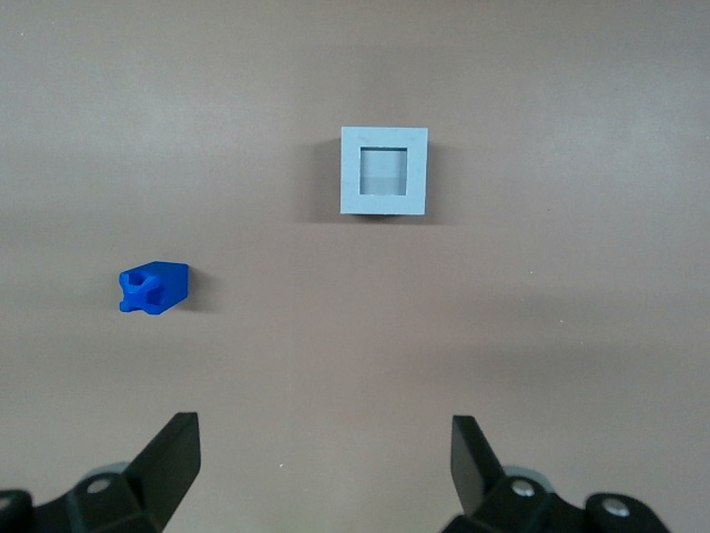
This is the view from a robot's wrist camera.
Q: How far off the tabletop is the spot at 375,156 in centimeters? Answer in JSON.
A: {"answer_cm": 6.9}
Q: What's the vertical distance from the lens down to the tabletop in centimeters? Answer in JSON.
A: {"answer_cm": 54.4}
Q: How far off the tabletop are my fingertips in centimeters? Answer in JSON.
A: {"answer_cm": 40.0}
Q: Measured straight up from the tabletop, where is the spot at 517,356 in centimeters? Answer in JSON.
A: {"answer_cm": 0.0}
